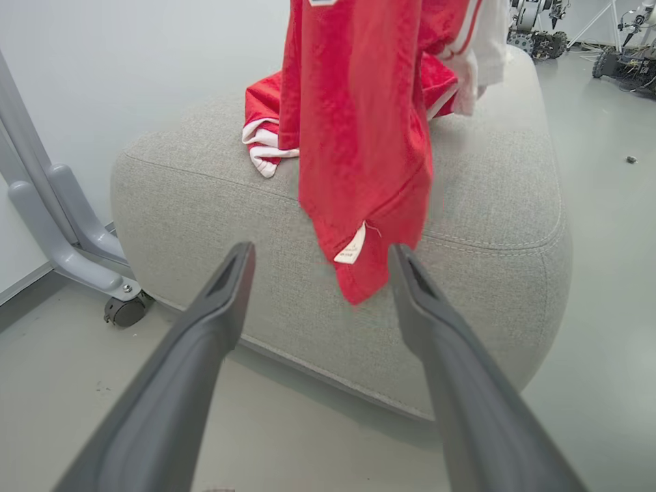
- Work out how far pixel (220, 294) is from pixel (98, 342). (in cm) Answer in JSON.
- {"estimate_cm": 61.5}
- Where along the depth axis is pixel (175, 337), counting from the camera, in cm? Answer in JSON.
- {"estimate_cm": 7.0}
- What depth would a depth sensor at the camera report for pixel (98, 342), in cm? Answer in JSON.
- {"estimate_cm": 55.0}
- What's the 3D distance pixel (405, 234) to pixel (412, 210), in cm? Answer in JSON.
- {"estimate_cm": 2.1}
